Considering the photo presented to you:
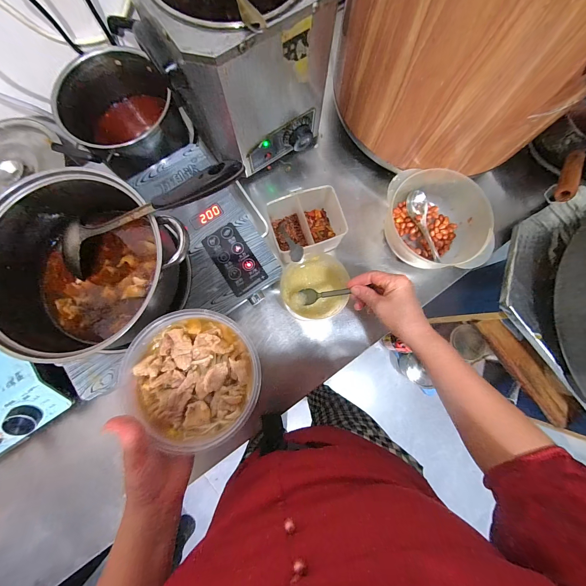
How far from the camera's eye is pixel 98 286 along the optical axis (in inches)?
16.32

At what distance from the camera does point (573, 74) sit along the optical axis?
0.941 ft

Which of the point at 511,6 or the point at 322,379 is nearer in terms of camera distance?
the point at 511,6

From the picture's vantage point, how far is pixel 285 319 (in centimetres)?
49.0

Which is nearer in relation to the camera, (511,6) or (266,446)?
(511,6)

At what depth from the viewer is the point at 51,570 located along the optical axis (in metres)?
0.446

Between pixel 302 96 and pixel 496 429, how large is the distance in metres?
0.610

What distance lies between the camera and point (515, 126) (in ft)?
1.190

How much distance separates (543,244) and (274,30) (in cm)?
54.9

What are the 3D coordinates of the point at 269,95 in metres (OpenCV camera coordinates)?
(-0.044, -0.372, 0.518)

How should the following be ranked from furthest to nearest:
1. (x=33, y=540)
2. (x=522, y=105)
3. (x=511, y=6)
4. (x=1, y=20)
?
(x=33, y=540)
(x=1, y=20)
(x=522, y=105)
(x=511, y=6)

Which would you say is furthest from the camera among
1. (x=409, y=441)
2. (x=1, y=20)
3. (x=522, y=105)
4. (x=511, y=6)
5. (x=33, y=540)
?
(x=409, y=441)

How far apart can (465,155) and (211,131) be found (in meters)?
0.462

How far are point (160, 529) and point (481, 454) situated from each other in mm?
361

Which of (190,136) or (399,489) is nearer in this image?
(399,489)

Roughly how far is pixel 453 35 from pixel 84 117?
57.5cm

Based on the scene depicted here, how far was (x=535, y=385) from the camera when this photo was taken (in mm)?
632

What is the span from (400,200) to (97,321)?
0.543 metres

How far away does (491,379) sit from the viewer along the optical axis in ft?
2.979

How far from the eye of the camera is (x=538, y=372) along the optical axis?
0.635 meters

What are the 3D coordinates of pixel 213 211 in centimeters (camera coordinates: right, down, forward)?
(-13.3, -13.7, 46.0)

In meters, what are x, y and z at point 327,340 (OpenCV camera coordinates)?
(0.060, 0.083, 0.480)

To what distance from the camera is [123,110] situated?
0.523m
